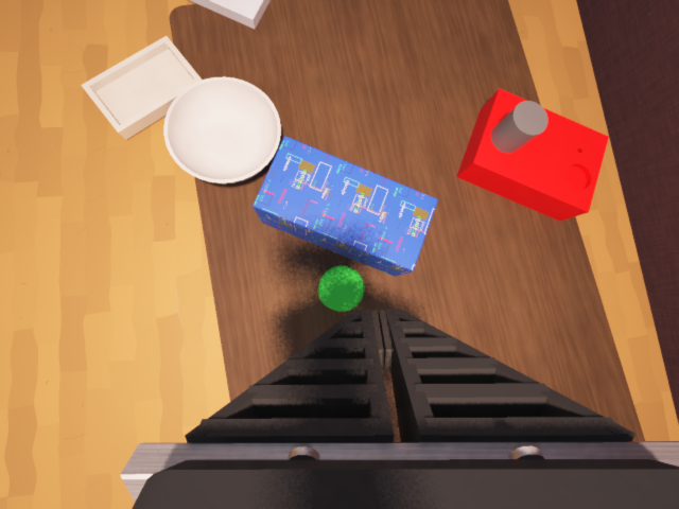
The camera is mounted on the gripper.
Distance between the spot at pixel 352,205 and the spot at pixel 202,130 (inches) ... 6.8
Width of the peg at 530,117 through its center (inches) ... 1.2
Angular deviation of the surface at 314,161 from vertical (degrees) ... 90
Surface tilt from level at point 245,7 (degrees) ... 0
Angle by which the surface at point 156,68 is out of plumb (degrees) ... 90
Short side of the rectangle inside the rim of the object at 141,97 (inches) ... 1.9
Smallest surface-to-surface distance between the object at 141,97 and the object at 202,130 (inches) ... 0.6
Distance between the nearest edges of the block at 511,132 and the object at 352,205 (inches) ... 2.5
